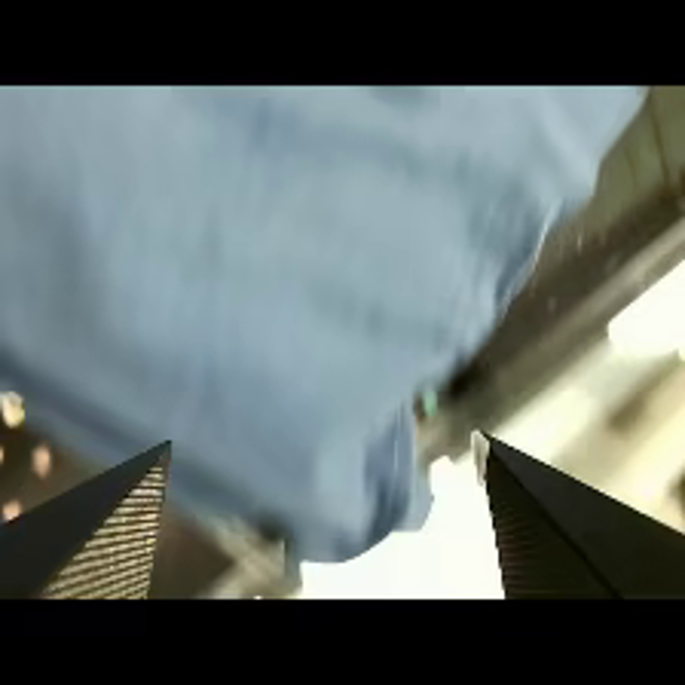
the surface at [188, 148] depth estimate (inches): 12.2
the surface at [411, 555] depth (from camera) (inches): 15.8
further back: the surface at [396, 215] or the surface at [19, 200]: surface at [396, 215]
farther from camera (the surface at [481, 175] vs the surface at [646, 386]): surface at [646, 386]
spatial distance the surface at [188, 148] to the surface at [646, 386] (inches): 13.7
viewer distance to the surface at [298, 148] (inches): 13.2
